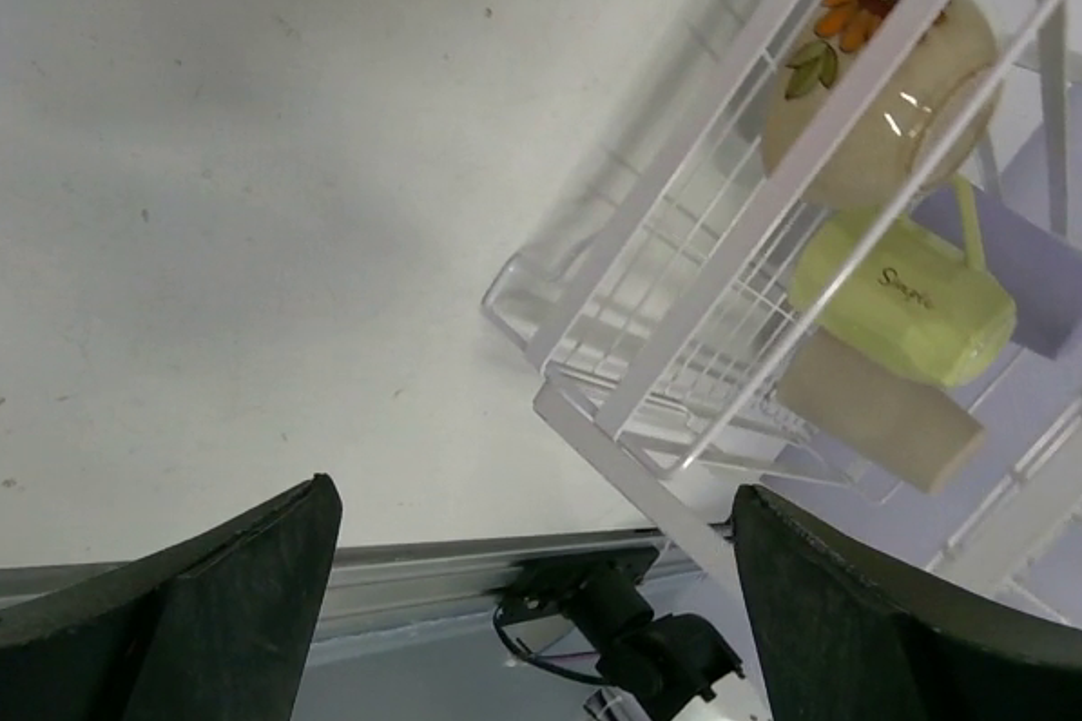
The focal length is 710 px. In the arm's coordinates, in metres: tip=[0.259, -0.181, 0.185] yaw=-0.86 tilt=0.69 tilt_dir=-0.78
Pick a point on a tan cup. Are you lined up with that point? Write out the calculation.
Tan cup: at (903, 424)
Where the gripper would land if lowered vertically: (225, 167)
Error right in the image ~ 0.334 m
Error up in the image ~ -0.243 m
Image right, in the arm's axes = (cos(yaw), sin(yaw)) = (cos(-0.86), sin(-0.86)) = (0.652, -0.758)
Image up, in the arm's axes = (-sin(yaw), cos(yaw)) = (0.758, 0.652)
Move = error right * image right + error up * image up = 0.334 * (0.652, -0.758) + (-0.243) * (0.758, 0.652) = (0.034, -0.412) m
Target = tip + move = (0.259, -0.181) + (0.034, -0.412) = (0.293, -0.593) m
Distance to move = sqrt(0.034**2 + (-0.412)**2) = 0.413 m
Lined up (within 0.02 m)? 0.413 >= 0.02, so no
